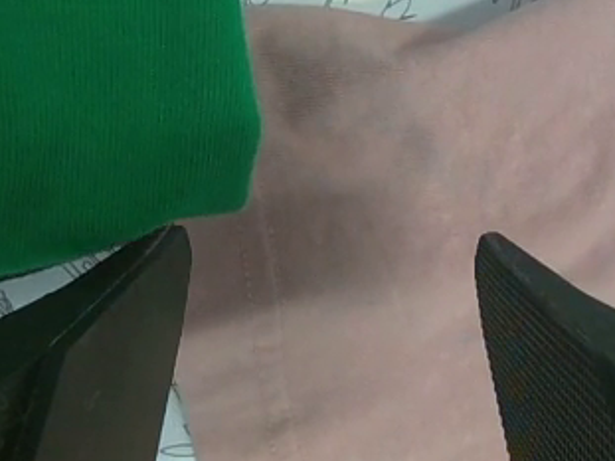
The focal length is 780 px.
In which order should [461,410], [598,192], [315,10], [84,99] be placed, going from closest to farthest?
[84,99]
[315,10]
[598,192]
[461,410]

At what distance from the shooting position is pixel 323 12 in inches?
6.45

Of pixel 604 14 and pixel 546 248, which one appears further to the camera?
pixel 546 248

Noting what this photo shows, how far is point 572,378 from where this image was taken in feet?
0.295

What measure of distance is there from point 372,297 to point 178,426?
56mm

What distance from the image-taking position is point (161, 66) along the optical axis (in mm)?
97

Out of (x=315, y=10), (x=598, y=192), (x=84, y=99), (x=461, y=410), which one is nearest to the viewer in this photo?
(x=84, y=99)

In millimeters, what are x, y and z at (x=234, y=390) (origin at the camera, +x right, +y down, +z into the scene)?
(-18, 38, 193)

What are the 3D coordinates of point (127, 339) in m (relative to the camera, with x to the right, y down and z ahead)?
(-0.026, 0.015, 0.114)

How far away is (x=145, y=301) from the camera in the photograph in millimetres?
124

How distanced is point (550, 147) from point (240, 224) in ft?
0.250

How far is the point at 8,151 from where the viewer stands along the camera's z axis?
0.313 ft

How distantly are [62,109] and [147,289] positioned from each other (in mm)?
38

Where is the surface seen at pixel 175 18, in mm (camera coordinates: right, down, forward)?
(-16, -26, 95)

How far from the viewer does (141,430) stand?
12.4cm

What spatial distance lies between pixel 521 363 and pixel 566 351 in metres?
0.023

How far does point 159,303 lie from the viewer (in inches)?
5.25

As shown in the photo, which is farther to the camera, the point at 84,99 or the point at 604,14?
the point at 604,14

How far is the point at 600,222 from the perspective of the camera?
0.195 meters

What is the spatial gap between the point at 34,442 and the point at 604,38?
0.470 ft

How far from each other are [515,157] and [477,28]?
0.109 feet

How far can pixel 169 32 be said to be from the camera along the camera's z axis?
9.6 cm

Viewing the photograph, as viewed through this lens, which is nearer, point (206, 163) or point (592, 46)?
point (206, 163)
